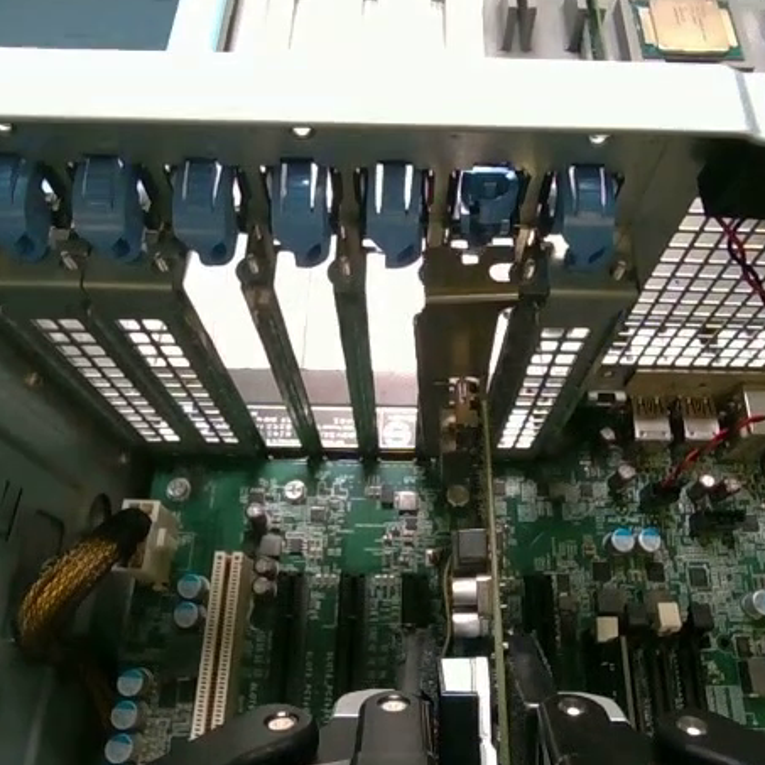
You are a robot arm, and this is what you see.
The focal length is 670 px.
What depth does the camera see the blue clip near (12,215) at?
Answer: 13.5 cm
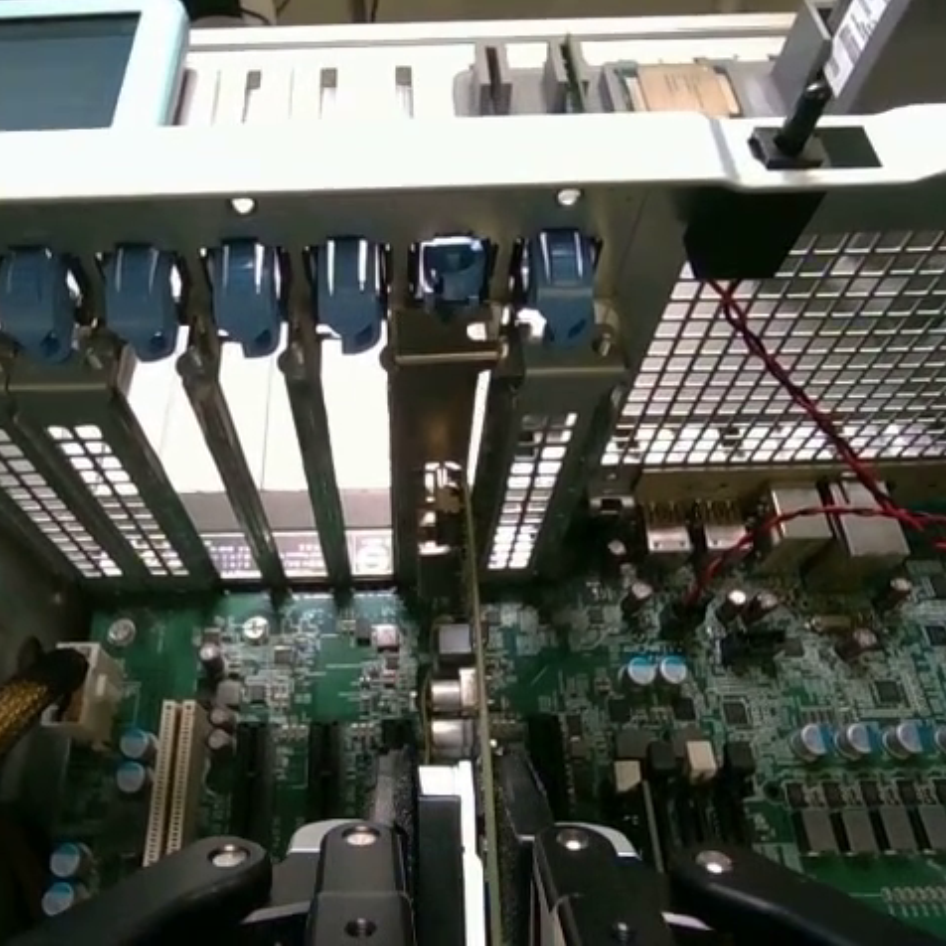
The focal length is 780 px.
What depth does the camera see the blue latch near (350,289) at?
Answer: 14.6 cm
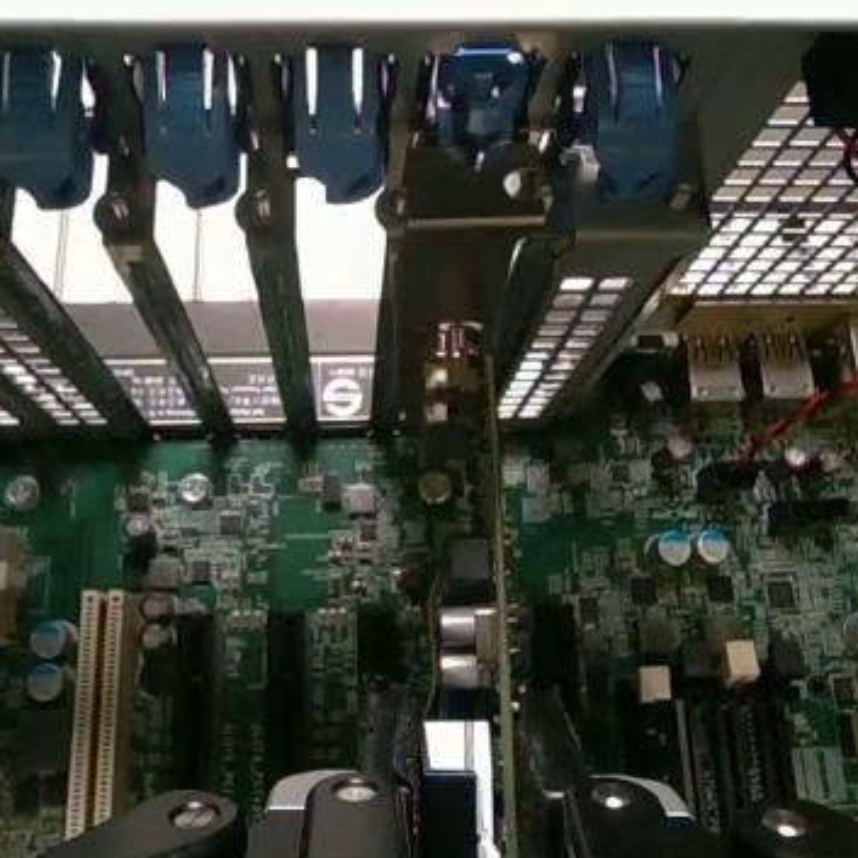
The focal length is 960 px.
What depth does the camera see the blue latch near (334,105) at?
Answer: 12.7 cm
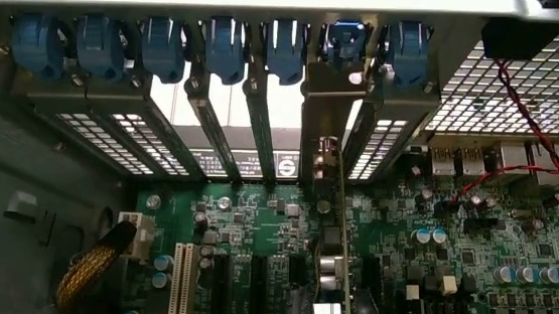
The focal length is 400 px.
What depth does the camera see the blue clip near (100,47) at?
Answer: 12.5 cm
